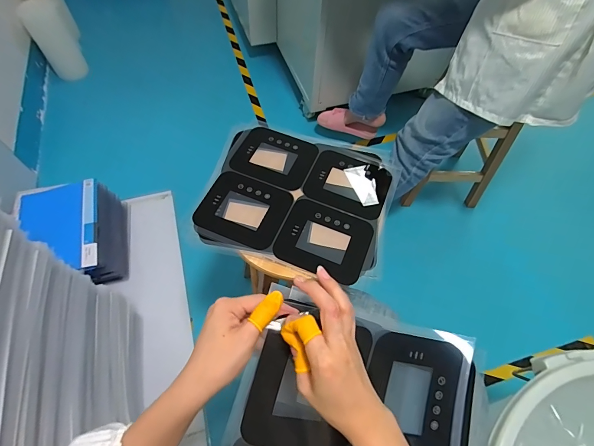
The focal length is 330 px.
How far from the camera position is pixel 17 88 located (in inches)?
57.17

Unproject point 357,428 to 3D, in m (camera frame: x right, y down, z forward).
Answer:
(0.055, 0.187, 0.302)

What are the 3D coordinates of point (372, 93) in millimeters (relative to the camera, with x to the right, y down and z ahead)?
(261, -446, 1147)

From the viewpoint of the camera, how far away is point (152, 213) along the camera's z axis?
128.9 cm

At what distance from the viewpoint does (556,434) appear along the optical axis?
1.975 ft

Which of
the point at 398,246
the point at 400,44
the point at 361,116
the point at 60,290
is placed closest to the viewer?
the point at 60,290

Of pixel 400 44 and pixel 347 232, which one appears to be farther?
pixel 400 44

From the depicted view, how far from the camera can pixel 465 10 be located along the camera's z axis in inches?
31.19

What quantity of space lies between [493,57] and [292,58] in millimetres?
1121

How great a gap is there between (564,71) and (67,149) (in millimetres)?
1911

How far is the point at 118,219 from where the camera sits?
1.185 m

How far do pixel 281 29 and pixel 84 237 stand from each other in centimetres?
129.1

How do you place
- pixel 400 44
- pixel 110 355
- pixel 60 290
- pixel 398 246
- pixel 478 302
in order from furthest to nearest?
pixel 478 302 → pixel 398 246 → pixel 400 44 → pixel 110 355 → pixel 60 290

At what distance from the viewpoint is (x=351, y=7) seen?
1.088m

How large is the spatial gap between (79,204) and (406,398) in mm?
1154

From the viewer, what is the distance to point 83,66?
6.273 feet

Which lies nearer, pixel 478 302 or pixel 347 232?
pixel 347 232

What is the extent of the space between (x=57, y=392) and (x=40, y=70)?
1.847 metres

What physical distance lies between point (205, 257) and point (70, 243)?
0.431 meters

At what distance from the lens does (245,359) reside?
313 millimetres

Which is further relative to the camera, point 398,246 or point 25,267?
point 398,246

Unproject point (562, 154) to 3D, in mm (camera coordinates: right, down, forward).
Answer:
(1292, -332, 1618)

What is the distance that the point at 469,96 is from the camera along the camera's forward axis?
0.781 metres
